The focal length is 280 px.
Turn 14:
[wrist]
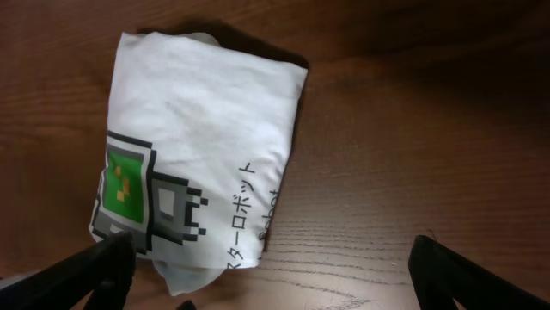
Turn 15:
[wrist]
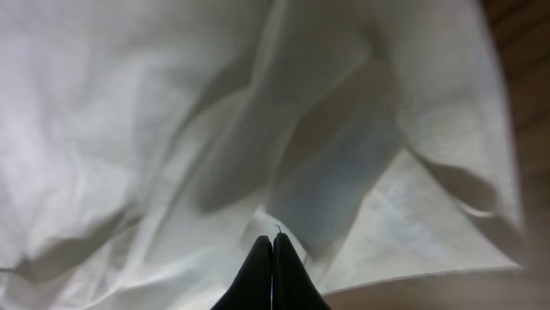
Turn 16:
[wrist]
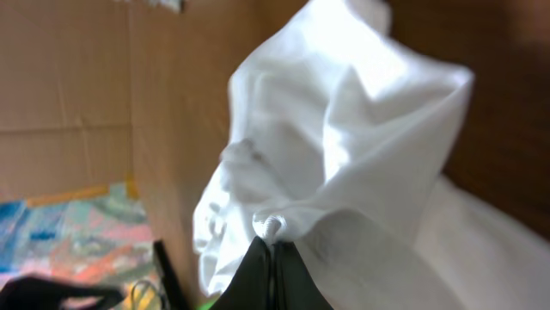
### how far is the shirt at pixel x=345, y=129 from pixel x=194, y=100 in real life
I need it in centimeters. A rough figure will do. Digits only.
27

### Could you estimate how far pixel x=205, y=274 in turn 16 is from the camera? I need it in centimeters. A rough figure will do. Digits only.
29

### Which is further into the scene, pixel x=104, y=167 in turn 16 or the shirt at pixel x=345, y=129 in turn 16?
pixel x=104, y=167 in turn 16

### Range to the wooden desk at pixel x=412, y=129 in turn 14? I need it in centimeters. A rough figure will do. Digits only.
22

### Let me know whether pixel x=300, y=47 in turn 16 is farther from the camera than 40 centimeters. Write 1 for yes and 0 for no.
0

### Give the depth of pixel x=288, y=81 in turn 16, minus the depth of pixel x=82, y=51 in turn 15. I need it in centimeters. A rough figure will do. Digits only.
7

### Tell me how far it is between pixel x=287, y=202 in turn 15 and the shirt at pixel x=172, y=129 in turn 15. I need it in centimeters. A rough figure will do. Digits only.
6

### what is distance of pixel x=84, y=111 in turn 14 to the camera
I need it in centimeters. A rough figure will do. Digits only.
34

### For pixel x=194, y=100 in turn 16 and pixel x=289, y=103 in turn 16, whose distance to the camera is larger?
pixel x=194, y=100 in turn 16

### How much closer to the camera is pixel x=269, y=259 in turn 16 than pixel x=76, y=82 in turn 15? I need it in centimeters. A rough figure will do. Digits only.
5

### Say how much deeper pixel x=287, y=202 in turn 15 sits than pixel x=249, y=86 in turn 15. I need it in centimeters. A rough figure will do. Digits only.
2

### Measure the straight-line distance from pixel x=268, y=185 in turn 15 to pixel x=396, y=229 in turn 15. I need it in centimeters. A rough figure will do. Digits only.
6

